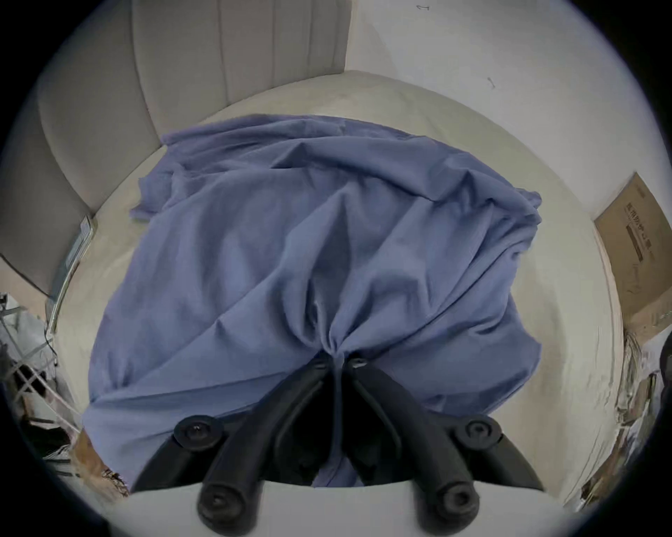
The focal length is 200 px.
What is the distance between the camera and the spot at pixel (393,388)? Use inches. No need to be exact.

3

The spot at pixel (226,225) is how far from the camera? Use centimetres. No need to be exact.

13

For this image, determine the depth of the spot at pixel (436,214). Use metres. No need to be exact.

0.14

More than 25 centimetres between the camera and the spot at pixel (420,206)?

No

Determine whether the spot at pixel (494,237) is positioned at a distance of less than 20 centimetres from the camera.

Yes

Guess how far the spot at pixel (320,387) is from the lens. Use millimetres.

77

